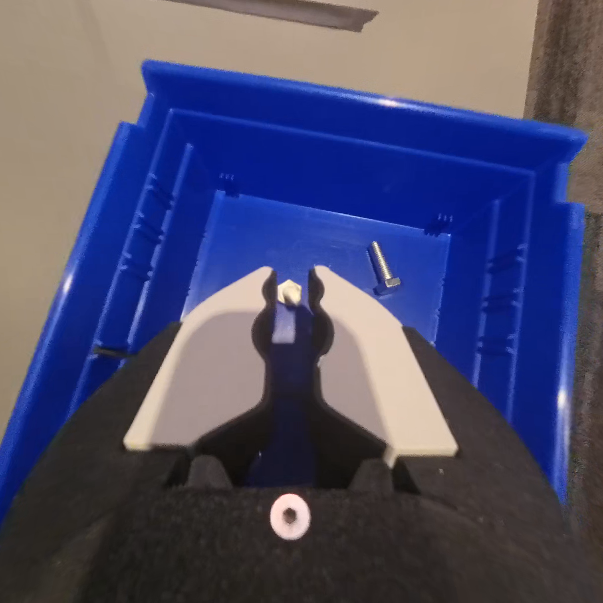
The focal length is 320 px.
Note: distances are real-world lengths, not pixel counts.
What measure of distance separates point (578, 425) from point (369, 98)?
45.87 inches

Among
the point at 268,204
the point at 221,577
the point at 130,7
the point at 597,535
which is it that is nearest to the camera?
the point at 221,577

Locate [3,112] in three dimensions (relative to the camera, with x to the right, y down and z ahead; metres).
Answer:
(-0.257, -0.163, 0.265)

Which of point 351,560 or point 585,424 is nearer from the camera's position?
point 351,560

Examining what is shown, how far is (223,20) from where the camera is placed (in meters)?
0.28

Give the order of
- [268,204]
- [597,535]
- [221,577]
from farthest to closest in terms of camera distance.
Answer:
[597,535] → [268,204] → [221,577]

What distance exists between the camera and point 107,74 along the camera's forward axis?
0.27m

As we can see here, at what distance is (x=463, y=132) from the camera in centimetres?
15.5

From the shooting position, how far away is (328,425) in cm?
7.0

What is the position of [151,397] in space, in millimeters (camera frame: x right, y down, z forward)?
(-34, 21, 71)

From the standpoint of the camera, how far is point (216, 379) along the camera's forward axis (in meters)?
0.08

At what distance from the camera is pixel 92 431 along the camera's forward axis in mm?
64

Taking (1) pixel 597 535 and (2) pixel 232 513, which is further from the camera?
(1) pixel 597 535

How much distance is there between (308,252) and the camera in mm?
242

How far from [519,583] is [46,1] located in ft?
1.56

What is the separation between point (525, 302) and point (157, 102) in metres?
0.21

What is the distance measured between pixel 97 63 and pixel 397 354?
1.168 ft

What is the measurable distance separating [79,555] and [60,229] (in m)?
0.28

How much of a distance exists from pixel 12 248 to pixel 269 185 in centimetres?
20.9

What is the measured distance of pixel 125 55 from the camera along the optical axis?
0.898ft

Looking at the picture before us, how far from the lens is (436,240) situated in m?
0.24

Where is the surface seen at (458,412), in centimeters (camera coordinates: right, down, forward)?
(3.4, 2.4, 7.2)

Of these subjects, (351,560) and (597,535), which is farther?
(597,535)
